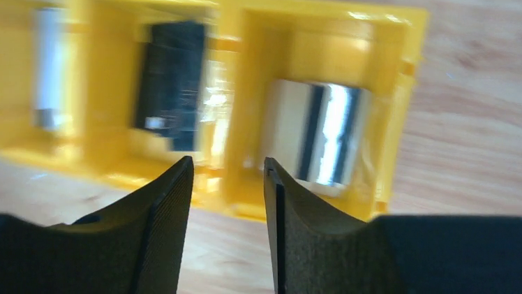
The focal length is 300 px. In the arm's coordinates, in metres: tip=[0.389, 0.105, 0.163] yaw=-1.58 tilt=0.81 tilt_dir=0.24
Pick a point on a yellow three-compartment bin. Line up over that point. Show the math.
Yellow three-compartment bin: pixel (281, 37)
Where the gripper would land: (269, 133)
Gap right in the picture ~ 0.010 m
Gap up in the picture ~ 0.084 m
Picture right, in the arm's axes = (cos(yaw), sin(yaw)) = (cos(-1.58), sin(-1.58)) = (-0.009, -1.000)
Picture up, in the arm's axes = (-sin(yaw), cos(yaw)) = (1.000, -0.009)
Move = gap right * picture right + gap up * picture up = 0.010 * (-0.009, -1.000) + 0.084 * (1.000, -0.009) = (0.084, -0.011) m
New position = tip + move = (0.389, 0.105) + (0.084, -0.011) = (0.473, 0.094) m
Distance to move = sqrt(0.084**2 + (-0.011)**2) = 0.085 m
Already lined up (within 0.02 m)? 0.085 >= 0.02, so no
